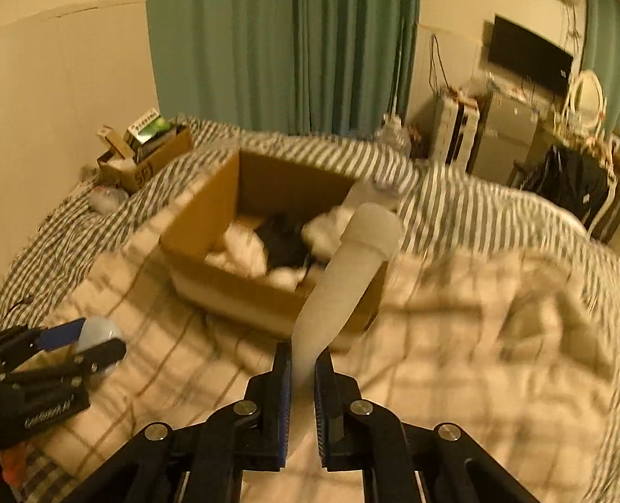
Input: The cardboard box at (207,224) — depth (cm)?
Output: 34.5 cm
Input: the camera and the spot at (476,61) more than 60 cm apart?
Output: yes
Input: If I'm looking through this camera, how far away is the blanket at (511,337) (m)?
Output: 0.272 m
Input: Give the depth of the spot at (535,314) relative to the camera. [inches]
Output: 10.3 in
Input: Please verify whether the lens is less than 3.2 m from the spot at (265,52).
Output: yes
